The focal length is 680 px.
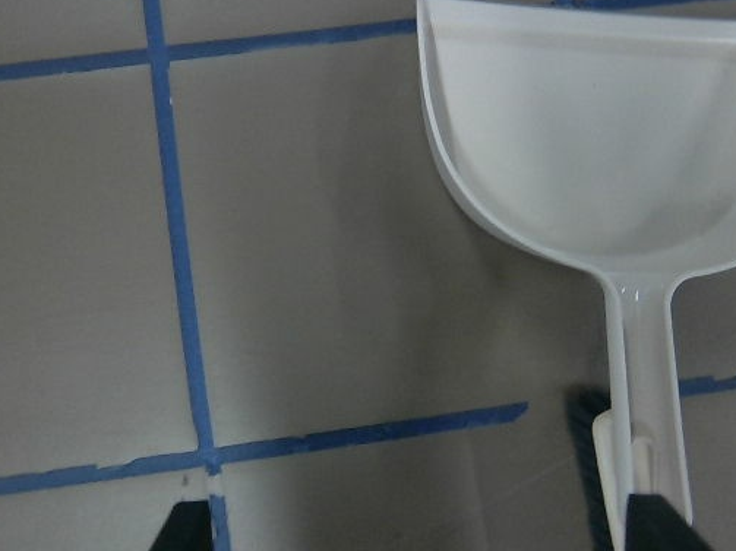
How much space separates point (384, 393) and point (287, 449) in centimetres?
6.6

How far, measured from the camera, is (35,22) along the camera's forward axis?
404mm

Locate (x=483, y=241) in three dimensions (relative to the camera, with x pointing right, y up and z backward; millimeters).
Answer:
(69, 20, -407)

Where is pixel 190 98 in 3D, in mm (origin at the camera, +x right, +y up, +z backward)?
(-106, 106, -405)

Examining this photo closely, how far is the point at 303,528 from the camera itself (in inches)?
15.80

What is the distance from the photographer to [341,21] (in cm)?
40.8

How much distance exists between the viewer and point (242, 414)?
40.2 cm

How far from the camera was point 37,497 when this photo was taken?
398 mm

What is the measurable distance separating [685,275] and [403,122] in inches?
7.09

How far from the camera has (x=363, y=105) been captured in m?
0.407

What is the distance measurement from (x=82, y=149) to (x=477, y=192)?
23.7 cm

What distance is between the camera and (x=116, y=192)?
1.318ft

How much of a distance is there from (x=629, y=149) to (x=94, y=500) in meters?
0.380

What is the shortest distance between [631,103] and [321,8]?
0.639 feet

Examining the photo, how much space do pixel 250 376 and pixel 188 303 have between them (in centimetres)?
5.7

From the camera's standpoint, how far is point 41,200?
40.1 cm

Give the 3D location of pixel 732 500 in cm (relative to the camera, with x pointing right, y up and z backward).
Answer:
(21.6, -13.4, -40.4)

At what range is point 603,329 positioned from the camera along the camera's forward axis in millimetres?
406
